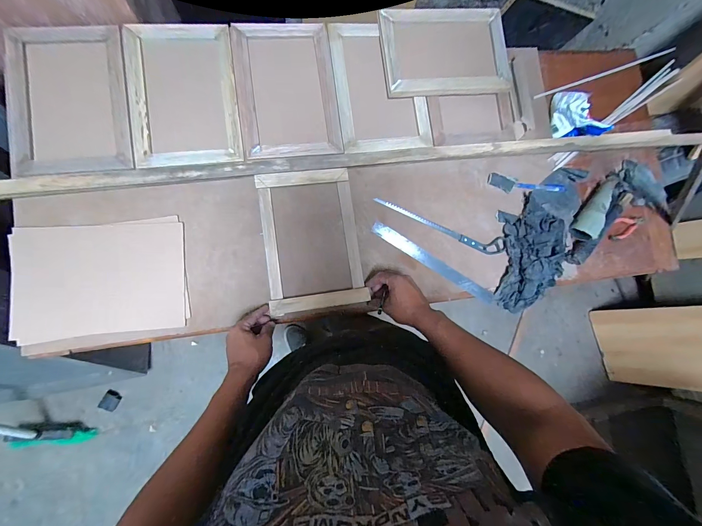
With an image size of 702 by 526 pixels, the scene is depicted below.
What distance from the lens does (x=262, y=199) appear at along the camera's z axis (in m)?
0.638

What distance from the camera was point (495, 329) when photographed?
4.765 ft

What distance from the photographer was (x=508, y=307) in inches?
28.44

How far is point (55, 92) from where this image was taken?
604mm

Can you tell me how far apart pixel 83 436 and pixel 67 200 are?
1166 mm

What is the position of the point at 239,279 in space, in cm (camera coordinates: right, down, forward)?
(-23.3, 3.5, 63.8)

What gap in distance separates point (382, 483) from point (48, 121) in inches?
33.35

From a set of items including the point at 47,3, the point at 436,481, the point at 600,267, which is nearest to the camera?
the point at 436,481

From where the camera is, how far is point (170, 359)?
1.288 m

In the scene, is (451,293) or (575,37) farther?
(575,37)

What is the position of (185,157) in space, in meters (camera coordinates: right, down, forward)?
(-0.340, -0.218, 0.624)

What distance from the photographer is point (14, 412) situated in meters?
1.107

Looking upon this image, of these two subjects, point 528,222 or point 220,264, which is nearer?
point 220,264

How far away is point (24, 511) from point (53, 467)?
179 millimetres

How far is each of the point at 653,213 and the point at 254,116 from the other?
1.011m

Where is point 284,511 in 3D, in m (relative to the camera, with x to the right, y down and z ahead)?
(-0.046, 0.174, 0.213)

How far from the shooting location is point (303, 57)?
67.6 cm

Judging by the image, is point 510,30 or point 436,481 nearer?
point 436,481

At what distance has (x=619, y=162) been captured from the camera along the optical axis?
783 mm

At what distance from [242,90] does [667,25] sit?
116.7 cm

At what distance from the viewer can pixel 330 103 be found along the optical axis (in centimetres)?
67.0

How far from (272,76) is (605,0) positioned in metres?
1.113

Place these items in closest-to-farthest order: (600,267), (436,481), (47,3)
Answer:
(436,481), (47,3), (600,267)
